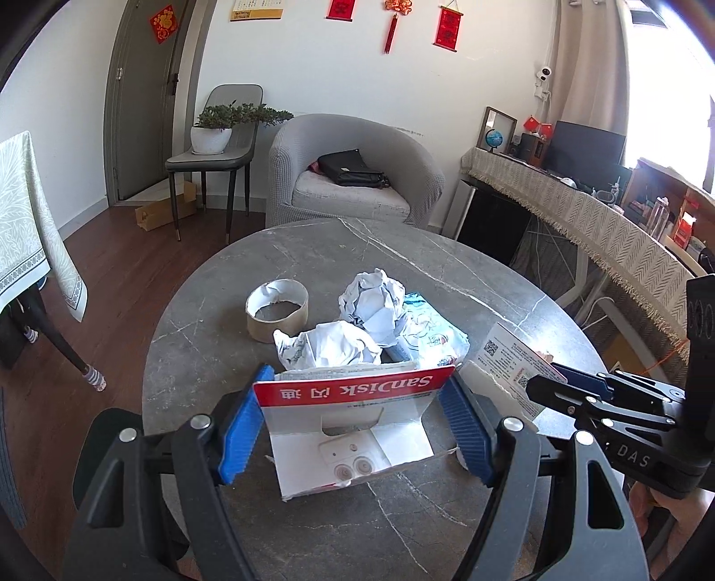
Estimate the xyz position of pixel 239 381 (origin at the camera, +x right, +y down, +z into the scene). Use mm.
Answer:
(-73, 54, 157)

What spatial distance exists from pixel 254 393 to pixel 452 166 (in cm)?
177.9

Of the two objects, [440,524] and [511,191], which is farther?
[511,191]

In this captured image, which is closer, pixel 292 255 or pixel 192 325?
pixel 192 325

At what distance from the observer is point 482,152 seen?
1.317 metres

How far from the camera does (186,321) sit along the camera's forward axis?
18.4 centimetres

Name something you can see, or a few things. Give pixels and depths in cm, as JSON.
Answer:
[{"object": "round grey marble table", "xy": [312, 250], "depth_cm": 30.7}, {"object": "torn red-and-white SanDisk package", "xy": [352, 393], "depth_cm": 9.9}, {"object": "empty tape roll", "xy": [277, 308], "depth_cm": 21.9}, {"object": "blue-white tissue pack", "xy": [428, 335], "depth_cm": 19.5}, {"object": "grey armchair", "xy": [352, 178], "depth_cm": 113.2}]

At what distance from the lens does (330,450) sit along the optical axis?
0.351 ft

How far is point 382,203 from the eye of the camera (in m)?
1.050

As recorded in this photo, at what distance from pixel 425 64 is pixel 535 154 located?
0.857m

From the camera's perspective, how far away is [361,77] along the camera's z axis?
46.08 inches

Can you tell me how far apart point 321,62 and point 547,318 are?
63.33 inches

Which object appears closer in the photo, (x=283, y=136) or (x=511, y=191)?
(x=283, y=136)

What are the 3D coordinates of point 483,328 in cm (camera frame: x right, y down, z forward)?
(12.8, 3.2, 25.3)

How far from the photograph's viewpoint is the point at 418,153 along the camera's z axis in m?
1.091

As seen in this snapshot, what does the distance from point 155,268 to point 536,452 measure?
135.6cm

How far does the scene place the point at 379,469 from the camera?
0.341 ft

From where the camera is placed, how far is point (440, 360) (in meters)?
0.185
